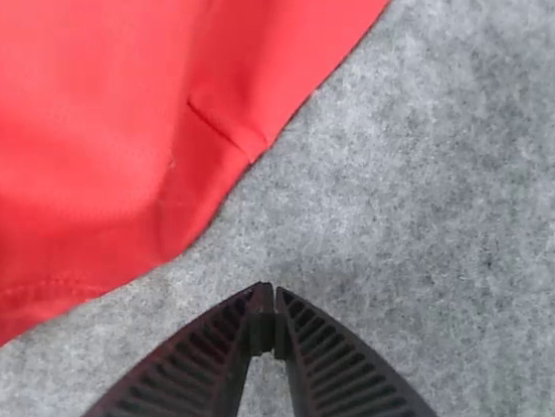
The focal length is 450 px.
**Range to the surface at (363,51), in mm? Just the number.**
146

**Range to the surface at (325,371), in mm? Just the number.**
91

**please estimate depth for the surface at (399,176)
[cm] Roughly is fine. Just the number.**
14

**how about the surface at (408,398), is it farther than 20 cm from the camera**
nope

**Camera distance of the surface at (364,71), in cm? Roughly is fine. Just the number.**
15

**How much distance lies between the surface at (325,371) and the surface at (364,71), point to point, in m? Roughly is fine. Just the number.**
0.10

